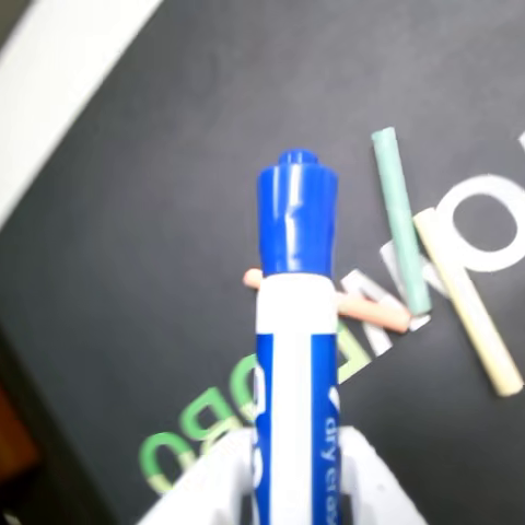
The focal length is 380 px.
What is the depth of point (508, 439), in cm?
16.1
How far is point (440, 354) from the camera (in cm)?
16.8
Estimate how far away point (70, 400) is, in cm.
24.8
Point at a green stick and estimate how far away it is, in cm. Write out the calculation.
Position in the image: (400, 219)
Edges: (381, 129), (420, 315)
Size in the image = √((420 − 381)² + (315 − 129)²) = 190 px
Actual size ≈ 8.0 cm
Distance from the camera = focal length × actual size ÷ size in the image = 380 × 8.0 ÷ 190 = 16.0 cm
